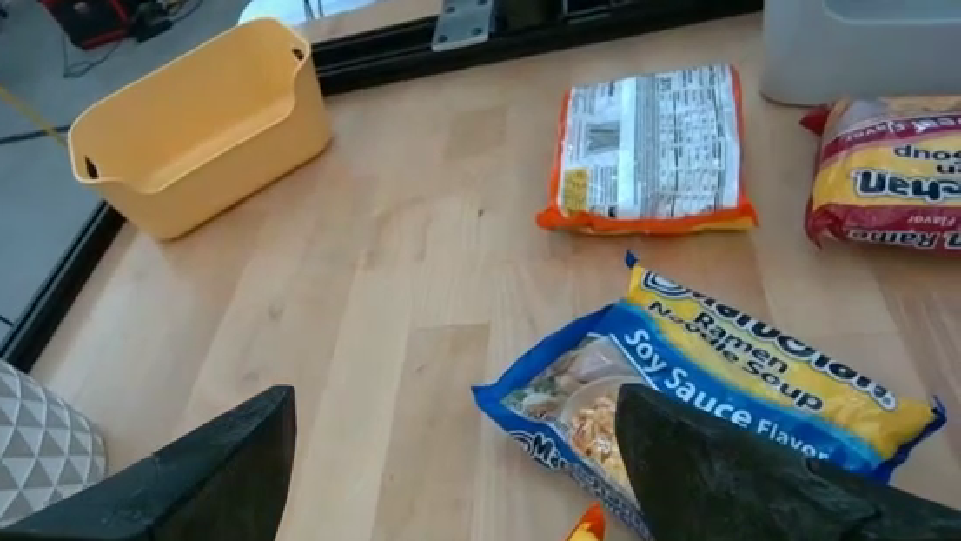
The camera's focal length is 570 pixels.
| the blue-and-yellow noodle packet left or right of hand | right |
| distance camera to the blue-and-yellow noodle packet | 22.0 centimeters |
